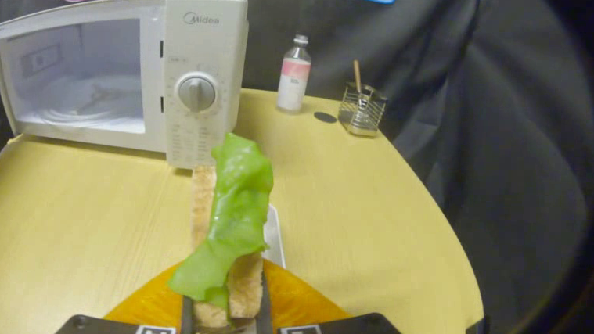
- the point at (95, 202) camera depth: 9 inches
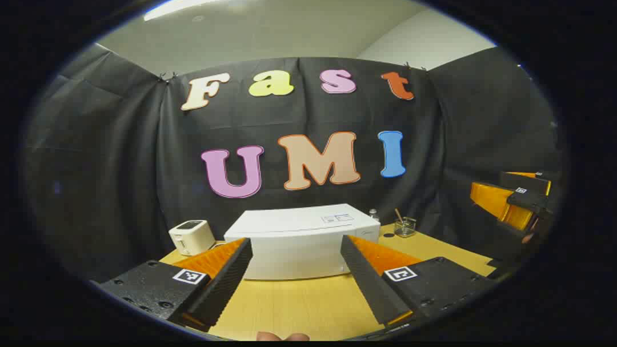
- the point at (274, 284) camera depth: 18 inches
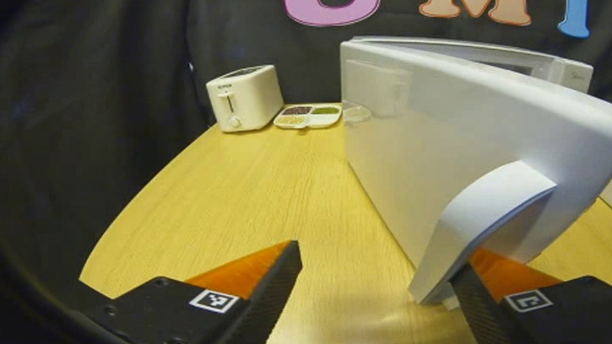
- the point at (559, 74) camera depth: 10 inches
